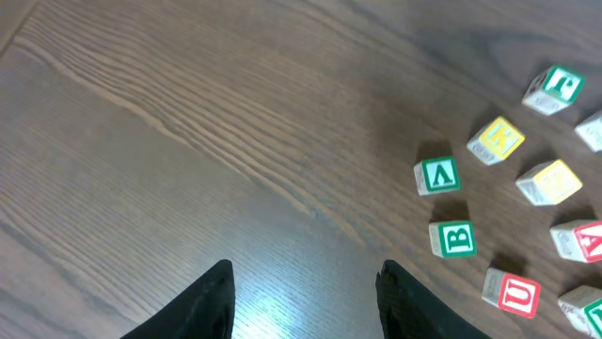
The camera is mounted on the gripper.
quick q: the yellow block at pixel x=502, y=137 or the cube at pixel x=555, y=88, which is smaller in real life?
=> the yellow block
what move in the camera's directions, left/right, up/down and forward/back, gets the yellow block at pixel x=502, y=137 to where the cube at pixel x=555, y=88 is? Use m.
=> right: 0.051 m; up: 0.046 m; forward: 0.002 m
